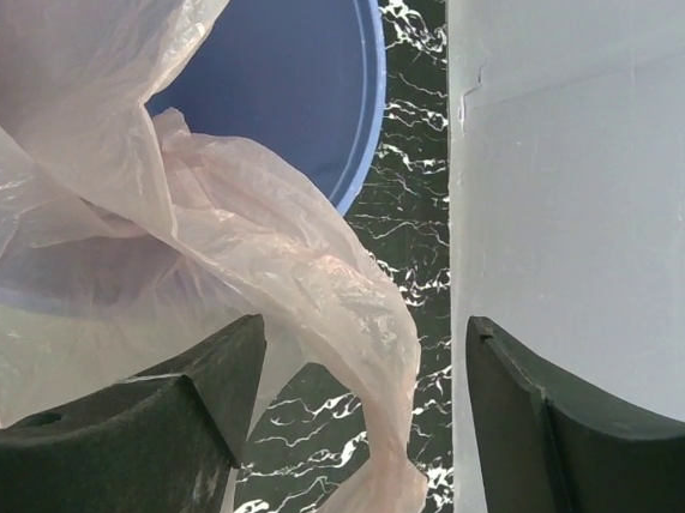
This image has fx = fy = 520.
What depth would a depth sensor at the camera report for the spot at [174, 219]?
13 cm

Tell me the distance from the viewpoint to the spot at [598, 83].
57 cm

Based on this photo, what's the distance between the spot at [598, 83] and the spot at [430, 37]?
23 cm

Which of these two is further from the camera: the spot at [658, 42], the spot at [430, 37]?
The spot at [430, 37]

